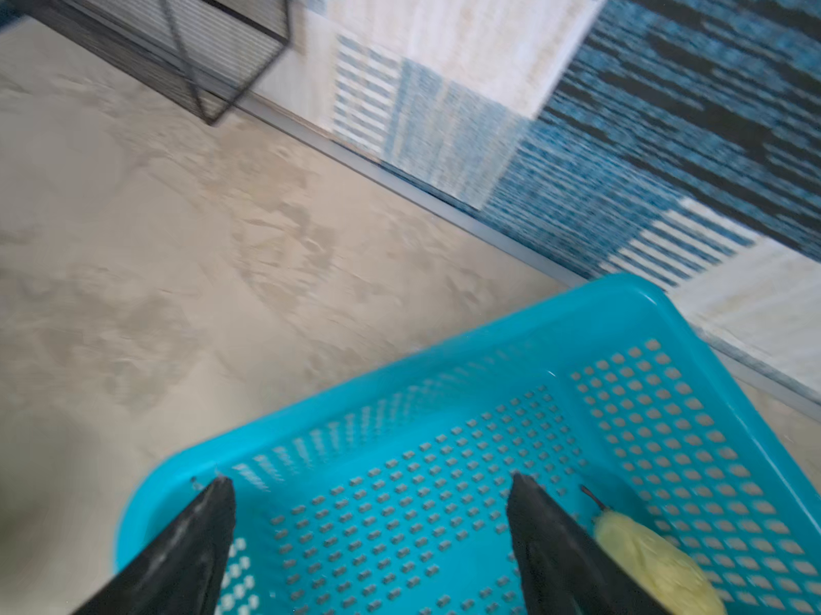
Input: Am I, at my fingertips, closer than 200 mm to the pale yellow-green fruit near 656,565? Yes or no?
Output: No
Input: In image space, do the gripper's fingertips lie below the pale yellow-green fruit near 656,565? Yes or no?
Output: No.
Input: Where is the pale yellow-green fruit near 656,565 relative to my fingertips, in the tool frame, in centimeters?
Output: Move 18.0 cm right, 14.8 cm down and 6.1 cm forward.
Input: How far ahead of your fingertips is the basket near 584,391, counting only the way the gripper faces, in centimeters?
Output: Approx. 17.1 cm.
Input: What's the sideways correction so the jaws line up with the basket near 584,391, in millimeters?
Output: 186 mm right, approximately.
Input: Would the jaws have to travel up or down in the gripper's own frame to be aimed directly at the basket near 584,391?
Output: In gripper coordinates, the vertical direction toward the basket near 584,391 is down.
